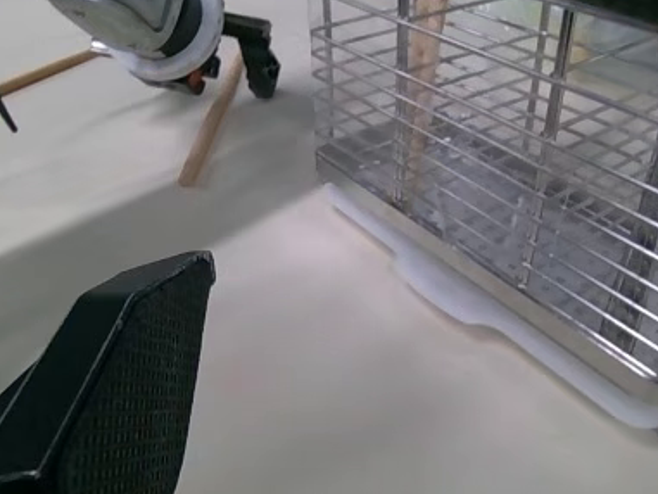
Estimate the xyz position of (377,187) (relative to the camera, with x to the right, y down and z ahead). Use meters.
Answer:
(0.022, -0.027, 0.310)

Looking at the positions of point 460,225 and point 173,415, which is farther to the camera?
point 460,225

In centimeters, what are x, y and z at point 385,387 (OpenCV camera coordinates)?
(2.2, 5.3, 25.5)

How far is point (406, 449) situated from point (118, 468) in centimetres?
17.6

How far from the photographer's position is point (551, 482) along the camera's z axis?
21.8 cm

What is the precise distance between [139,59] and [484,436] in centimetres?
26.9

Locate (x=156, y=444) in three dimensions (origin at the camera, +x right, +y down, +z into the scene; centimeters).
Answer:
(-2.0, 2.3, 7.8)

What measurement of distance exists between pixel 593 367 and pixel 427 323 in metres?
0.070

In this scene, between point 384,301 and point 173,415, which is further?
point 384,301

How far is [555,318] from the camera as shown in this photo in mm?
249

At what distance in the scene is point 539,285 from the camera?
250 millimetres

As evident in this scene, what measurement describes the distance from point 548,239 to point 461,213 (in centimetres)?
4.1

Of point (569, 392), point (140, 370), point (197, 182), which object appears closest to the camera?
point (140, 370)

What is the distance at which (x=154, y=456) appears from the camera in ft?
0.252

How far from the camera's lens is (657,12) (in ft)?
0.527

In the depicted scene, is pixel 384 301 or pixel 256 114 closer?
pixel 384 301

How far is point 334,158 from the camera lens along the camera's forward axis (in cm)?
33.1

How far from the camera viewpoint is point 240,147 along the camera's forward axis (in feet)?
1.370

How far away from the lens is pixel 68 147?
1.375ft

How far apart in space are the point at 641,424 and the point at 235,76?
376mm

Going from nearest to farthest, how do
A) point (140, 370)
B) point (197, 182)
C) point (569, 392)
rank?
point (140, 370)
point (569, 392)
point (197, 182)

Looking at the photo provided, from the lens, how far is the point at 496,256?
0.861 feet

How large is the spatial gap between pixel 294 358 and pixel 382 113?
0.109 m
